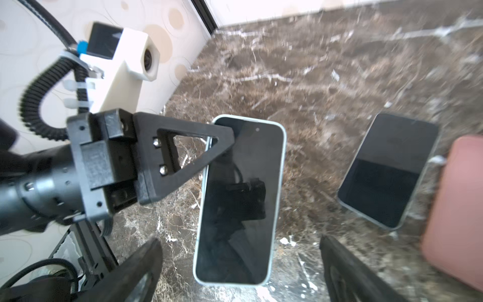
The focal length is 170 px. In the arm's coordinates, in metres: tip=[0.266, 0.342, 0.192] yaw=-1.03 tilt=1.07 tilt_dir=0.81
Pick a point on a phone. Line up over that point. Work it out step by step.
Phone: pixel (242, 177)
Spot straight below the gripper: (297, 255)
Error right in the image ≈ -0.018 m
Error up in the image ≈ 0.056 m
Image right, in the arm's axes = (cos(yaw), sin(yaw)) = (cos(-1.03), sin(-1.03)) = (0.515, -0.857)
Image up, in the arm's axes = (-sin(yaw), cos(yaw)) = (0.857, 0.515)
Move = error right × image right + error up × image up = -0.018 × (0.515, -0.857) + 0.056 × (0.857, 0.515) = (0.039, 0.044) m
New position = tip + move = (0.266, 0.342) + (0.039, 0.044) = (0.305, 0.386) m
Distance to move = √(0.039² + 0.044²) = 0.059 m
Lined up already (within 0.02 m)? 0.059 ≥ 0.02, so no
